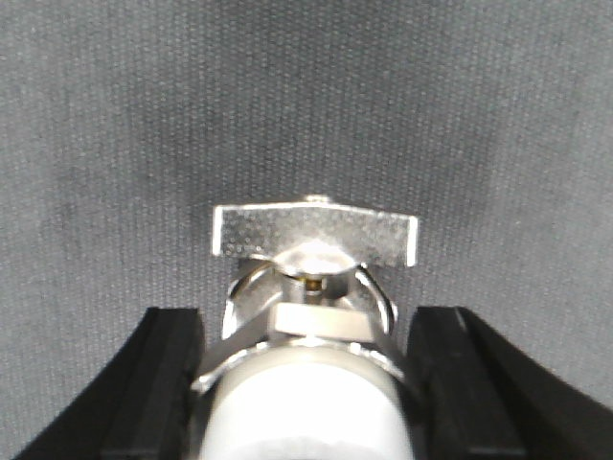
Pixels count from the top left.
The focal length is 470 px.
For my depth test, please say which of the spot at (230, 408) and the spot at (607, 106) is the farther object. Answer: spot at (607, 106)
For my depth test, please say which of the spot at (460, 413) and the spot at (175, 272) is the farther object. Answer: spot at (175, 272)
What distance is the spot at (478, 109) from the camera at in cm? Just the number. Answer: 16.1
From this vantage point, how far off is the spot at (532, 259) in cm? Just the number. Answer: 17.6
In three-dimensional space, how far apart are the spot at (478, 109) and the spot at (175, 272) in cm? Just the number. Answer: 12.0
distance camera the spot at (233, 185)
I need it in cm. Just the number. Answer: 16.4
